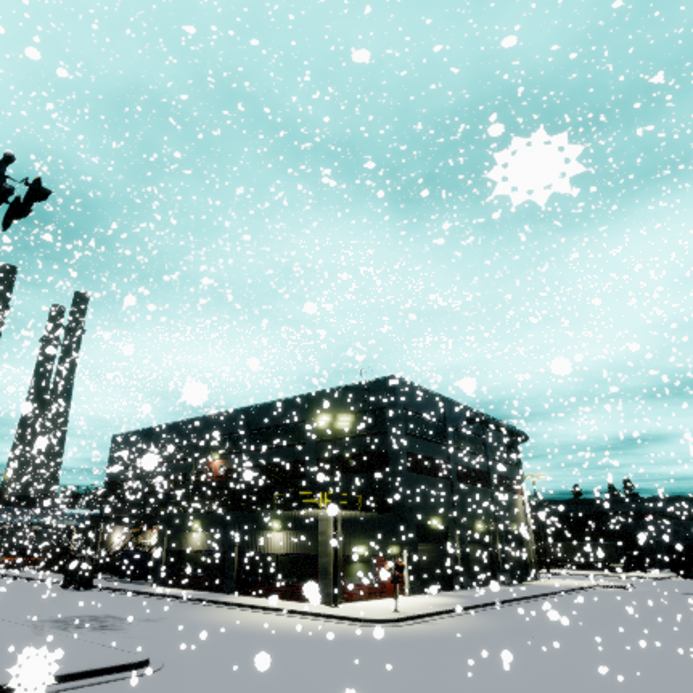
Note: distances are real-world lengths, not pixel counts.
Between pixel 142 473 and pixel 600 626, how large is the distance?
46600 mm

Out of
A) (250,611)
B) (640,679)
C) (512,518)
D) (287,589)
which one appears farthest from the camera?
(512,518)

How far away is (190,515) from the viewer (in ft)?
126

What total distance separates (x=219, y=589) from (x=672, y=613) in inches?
1060

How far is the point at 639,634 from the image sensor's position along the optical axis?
24.1 m

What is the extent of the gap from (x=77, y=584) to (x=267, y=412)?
1964cm

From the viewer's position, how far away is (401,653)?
18322 millimetres

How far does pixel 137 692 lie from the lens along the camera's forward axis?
12658 millimetres

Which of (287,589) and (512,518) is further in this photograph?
(512,518)

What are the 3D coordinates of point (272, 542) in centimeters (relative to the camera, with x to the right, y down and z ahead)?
(-484, 1215, 3305)

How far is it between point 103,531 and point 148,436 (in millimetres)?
12146

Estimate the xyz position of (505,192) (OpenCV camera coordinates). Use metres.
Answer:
(0.29, -0.29, 0.95)

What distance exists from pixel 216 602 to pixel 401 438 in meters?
16.5

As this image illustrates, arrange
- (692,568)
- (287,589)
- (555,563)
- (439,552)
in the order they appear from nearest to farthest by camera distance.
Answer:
1. (287,589)
2. (439,552)
3. (692,568)
4. (555,563)

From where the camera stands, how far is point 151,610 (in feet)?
89.5

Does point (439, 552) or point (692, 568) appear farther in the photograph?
point (692, 568)

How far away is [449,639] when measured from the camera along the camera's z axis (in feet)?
70.2

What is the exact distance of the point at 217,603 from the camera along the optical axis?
1174 inches

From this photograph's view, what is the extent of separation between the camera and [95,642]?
55.1ft

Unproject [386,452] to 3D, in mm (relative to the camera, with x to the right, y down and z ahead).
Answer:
(2740, 7652, 39213)

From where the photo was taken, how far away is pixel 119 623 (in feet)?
74.8

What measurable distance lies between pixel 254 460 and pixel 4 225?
40.7m
